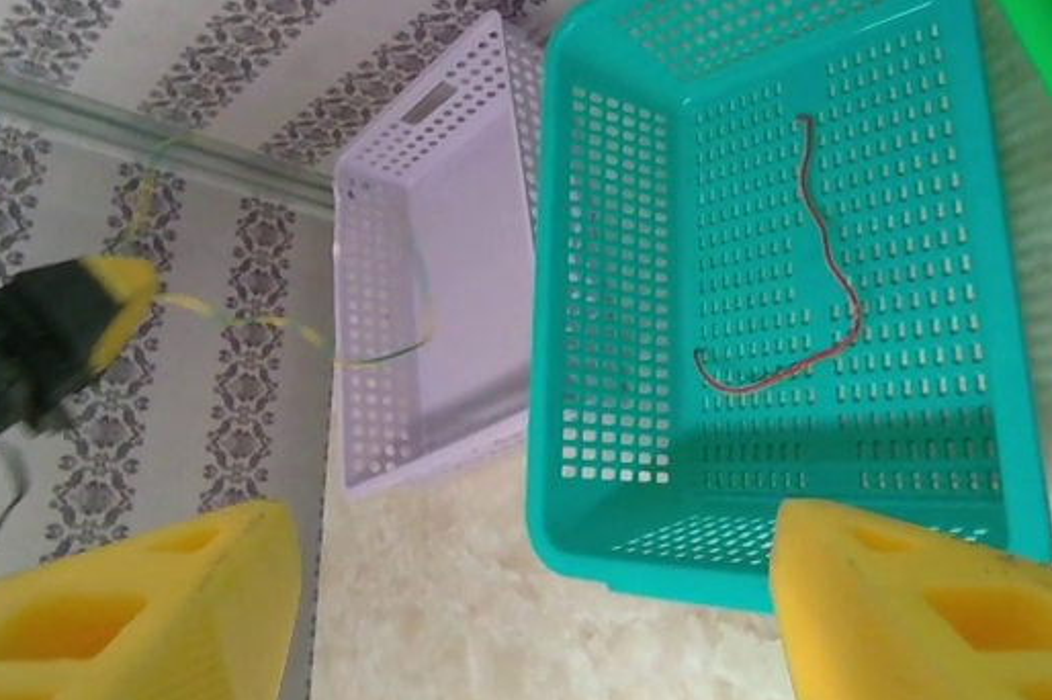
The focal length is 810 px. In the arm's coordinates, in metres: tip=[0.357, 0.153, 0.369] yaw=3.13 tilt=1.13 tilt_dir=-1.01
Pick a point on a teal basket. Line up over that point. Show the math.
Teal basket: pixel (582, 353)
Spot straight below the gripper: right of the picture
Offset right in the picture ~ -0.259 m
Offset up in the picture ~ 0.125 m
Picture right, in the arm's axes = (cos(yaw), sin(yaw)) = (cos(3.13), sin(3.13)) = (-1.000, 0.012)
Picture up, in the arm's axes = (-sin(yaw), cos(yaw)) = (-0.012, -1.000)
Move = offset right * picture right + offset up * picture up = -0.259 * (-1.000, 0.012) + 0.125 * (-0.012, -1.000) = (0.258, -0.128) m
New position = tip + move = (0.357, 0.153) + (0.258, -0.128) = (0.615, 0.025) m
Length of the move = sqrt(0.258**2 + (-0.128)**2) = 0.288 m
Lined up already (within 0.02 m)? 0.288 >= 0.02, so no
